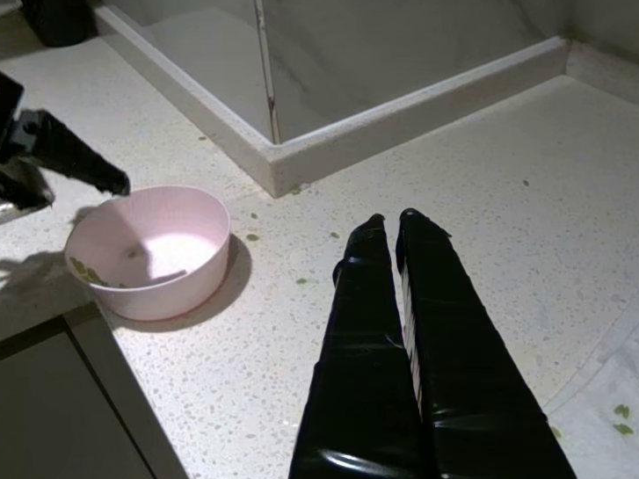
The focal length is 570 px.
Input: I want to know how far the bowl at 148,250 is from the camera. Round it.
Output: Roughly 19 inches from the viewpoint.
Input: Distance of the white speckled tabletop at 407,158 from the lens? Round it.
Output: Approximately 22 inches.
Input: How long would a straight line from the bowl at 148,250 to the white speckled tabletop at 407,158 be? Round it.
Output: About 10 inches, straight-line.
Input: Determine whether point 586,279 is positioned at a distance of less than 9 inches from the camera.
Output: No.
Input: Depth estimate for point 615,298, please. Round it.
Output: I'd say 16 inches.
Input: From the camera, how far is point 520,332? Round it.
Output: 15 inches from the camera.
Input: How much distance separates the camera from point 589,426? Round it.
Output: Somewhere near 13 inches.
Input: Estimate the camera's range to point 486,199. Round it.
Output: Roughly 20 inches from the viewpoint.
